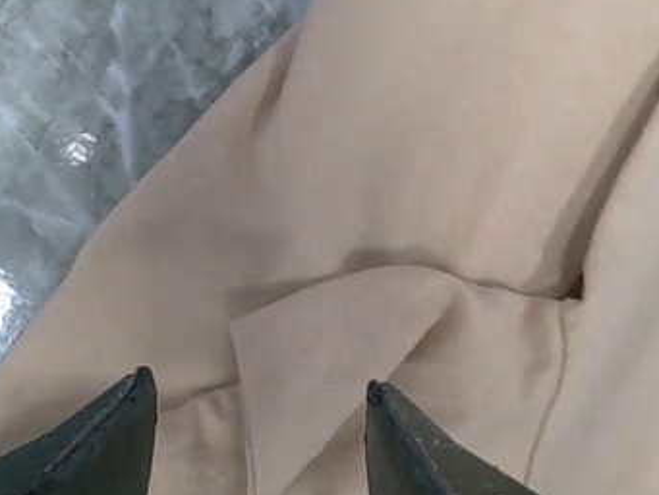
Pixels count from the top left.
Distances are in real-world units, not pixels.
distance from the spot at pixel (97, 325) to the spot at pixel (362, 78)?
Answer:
The distance is about 9.8 cm.
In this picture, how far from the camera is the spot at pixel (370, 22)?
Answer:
The spot at pixel (370, 22) sits about 20.6 cm away.
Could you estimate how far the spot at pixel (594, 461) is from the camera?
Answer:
The camera is 24.5 cm from the spot at pixel (594, 461).
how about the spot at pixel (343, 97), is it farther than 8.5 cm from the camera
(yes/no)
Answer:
Yes
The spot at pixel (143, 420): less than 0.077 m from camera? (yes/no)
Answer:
No
